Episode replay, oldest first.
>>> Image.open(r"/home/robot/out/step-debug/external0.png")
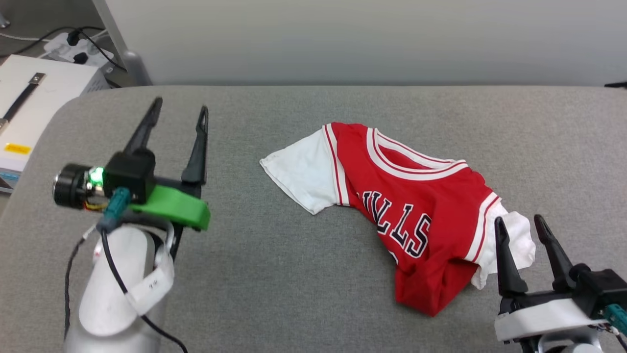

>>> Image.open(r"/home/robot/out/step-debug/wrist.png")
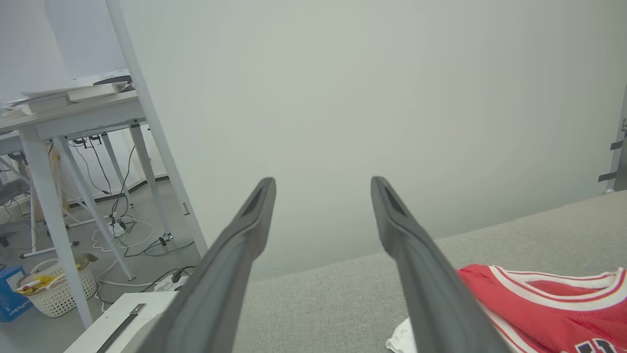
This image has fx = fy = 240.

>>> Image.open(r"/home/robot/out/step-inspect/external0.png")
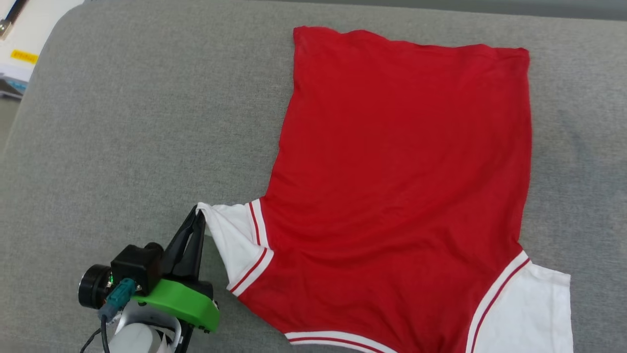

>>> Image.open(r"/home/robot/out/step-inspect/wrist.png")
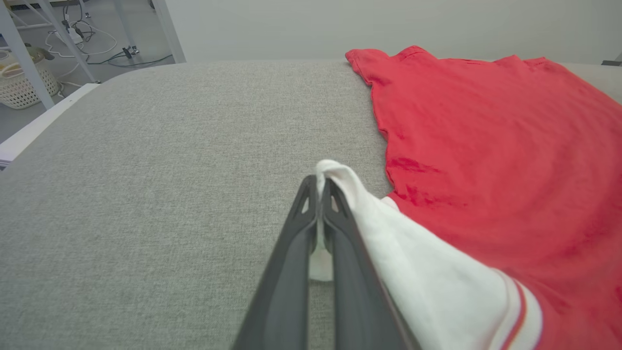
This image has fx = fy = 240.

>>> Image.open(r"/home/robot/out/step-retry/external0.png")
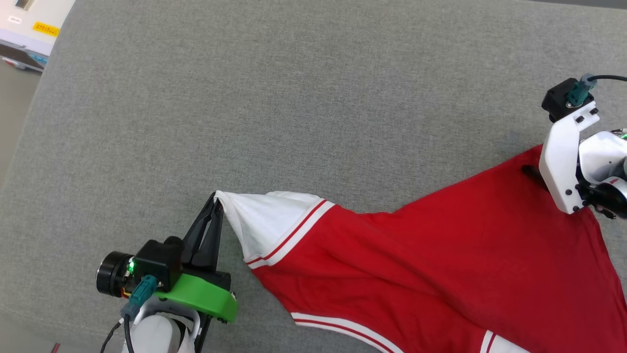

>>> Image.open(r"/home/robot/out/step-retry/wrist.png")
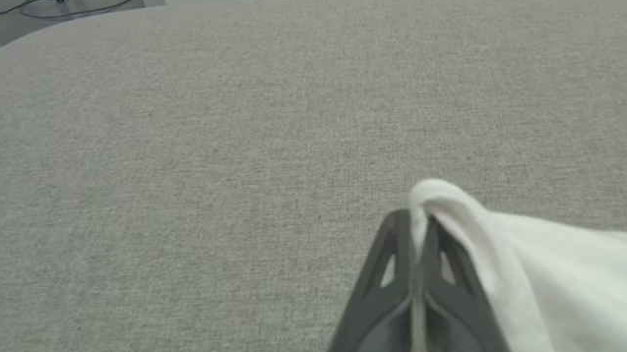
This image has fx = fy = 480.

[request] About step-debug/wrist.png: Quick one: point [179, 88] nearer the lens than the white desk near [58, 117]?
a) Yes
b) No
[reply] a) Yes
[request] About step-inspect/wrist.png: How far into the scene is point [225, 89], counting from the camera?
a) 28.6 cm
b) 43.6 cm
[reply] a) 28.6 cm
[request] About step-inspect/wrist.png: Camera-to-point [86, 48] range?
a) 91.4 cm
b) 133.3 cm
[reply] b) 133.3 cm
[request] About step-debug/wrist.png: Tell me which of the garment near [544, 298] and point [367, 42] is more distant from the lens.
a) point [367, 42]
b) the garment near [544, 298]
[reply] a) point [367, 42]
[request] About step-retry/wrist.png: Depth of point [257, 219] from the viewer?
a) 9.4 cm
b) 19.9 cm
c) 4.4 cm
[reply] b) 19.9 cm
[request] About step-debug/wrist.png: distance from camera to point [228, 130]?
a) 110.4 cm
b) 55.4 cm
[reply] b) 55.4 cm
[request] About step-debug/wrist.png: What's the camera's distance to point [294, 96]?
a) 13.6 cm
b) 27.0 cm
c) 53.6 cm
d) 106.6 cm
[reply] c) 53.6 cm
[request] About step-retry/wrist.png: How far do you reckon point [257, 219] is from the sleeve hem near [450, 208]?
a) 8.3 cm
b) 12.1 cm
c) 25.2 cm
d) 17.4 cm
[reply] b) 12.1 cm
